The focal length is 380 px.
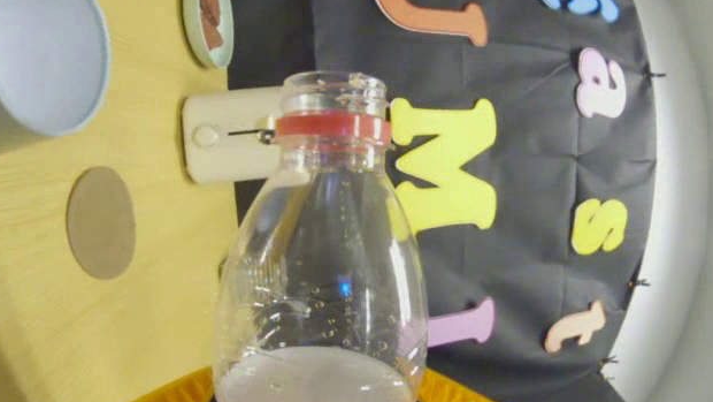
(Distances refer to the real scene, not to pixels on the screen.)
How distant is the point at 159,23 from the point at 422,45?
60.8cm

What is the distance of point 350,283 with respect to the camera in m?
0.088

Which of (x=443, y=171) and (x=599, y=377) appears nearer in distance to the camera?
(x=443, y=171)

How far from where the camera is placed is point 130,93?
32.9 cm

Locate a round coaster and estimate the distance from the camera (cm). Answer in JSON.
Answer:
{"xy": [101, 222], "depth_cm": 27.1}

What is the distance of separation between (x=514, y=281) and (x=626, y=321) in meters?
0.801

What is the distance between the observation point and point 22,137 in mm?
101

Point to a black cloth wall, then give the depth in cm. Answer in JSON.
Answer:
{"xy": [487, 270], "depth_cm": 98.6}

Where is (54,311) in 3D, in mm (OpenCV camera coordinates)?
(-211, 89, 192)

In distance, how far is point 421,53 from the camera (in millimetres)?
813

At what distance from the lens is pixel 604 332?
47.48 inches

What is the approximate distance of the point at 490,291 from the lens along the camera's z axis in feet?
3.302

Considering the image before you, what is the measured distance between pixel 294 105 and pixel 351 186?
0.030m

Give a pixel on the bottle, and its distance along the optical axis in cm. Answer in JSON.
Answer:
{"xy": [319, 316], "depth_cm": 8.5}

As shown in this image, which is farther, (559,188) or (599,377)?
(599,377)

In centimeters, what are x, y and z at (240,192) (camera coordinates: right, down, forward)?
(-24.7, -2.1, 78.3)

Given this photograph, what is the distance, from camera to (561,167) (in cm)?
96.9

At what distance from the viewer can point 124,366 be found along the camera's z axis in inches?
10.42

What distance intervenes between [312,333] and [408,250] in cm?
3.5

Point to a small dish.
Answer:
(207, 14)

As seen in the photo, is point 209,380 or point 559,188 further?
point 559,188
